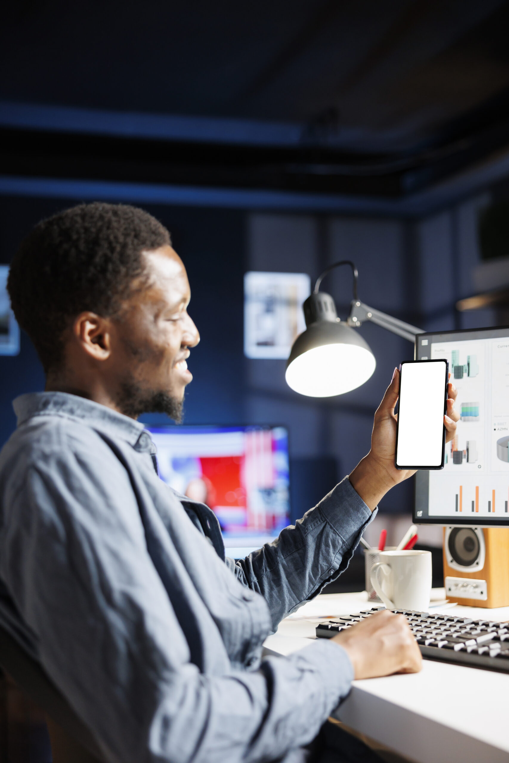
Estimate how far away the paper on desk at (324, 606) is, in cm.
134.1
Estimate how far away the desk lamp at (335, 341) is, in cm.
142.6
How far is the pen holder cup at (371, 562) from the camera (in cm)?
141.4
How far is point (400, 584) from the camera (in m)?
1.213
